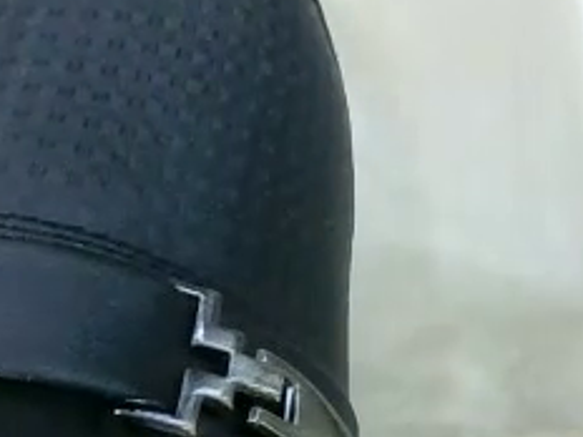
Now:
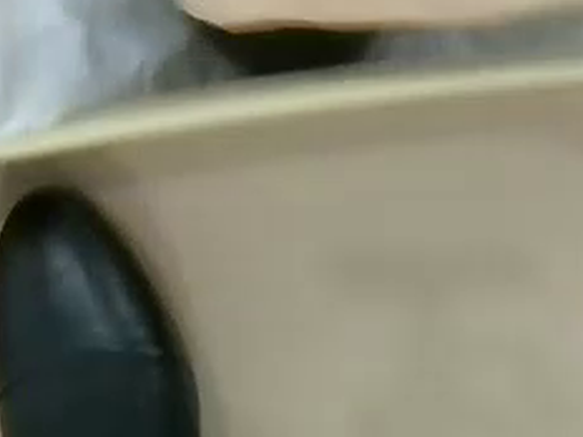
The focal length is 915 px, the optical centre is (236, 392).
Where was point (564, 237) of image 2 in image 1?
out of view
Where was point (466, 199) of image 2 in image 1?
out of view
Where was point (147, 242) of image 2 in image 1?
out of view
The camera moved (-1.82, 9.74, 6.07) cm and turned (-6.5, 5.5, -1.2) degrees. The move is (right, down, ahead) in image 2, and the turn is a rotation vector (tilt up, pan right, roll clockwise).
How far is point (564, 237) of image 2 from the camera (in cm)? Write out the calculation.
Same point in image 1: out of view, so can't triangulate
Depth by eye: about 34.5 cm
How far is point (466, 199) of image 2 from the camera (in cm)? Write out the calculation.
Same point in image 1: out of view, so can't triangulate
Depth by eye: about 34.6 cm
